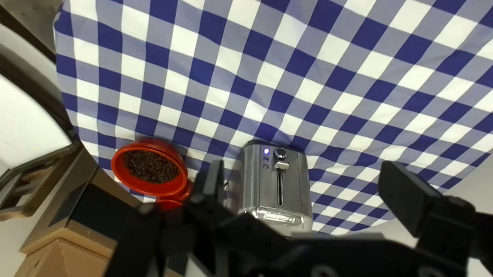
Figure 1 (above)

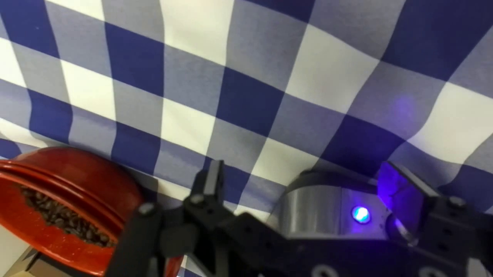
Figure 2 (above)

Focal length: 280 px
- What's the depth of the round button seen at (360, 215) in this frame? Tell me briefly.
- Roughly 17.1 cm from the viewpoint.
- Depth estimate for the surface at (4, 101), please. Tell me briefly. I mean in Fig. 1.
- Close to 86.3 cm.
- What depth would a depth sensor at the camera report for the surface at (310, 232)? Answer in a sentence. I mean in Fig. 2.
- It's about 17.2 cm away.
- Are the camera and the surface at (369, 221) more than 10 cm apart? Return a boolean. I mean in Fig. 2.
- True
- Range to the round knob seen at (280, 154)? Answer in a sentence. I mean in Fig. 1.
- I'd estimate 57.2 cm.
